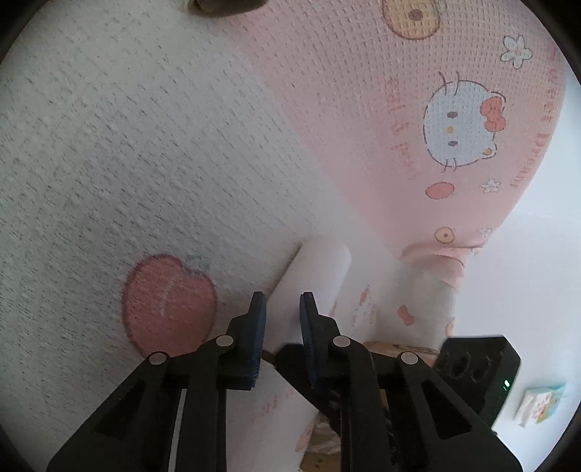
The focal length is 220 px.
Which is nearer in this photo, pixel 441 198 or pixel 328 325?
pixel 328 325

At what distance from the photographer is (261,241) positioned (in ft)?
0.490

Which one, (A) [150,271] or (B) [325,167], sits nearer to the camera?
(A) [150,271]

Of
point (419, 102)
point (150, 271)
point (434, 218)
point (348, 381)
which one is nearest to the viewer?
point (348, 381)

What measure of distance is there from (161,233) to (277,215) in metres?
0.088

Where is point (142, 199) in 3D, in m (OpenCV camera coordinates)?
(-0.062, -0.018, 0.081)

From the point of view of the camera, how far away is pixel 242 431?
0.132 meters

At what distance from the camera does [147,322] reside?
0.084 metres

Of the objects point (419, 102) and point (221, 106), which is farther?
point (419, 102)

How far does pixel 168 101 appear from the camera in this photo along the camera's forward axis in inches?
3.25

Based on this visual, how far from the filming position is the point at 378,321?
0.568 metres

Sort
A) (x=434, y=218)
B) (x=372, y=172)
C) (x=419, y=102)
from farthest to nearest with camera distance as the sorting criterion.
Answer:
(x=434, y=218)
(x=372, y=172)
(x=419, y=102)

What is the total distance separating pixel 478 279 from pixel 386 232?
456 mm

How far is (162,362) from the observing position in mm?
64

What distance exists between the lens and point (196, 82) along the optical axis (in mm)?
93

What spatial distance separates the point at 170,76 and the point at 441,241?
0.680 m

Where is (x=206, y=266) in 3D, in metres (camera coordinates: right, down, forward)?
(-0.043, 0.013, 0.114)

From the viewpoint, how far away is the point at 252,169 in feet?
0.450

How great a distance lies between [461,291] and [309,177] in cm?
62.6

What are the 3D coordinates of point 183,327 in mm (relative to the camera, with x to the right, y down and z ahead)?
(-54, 45, 101)

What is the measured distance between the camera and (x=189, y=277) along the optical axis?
0.105 metres

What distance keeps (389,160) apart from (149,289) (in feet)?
1.115

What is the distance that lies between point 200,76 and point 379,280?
1.756 feet
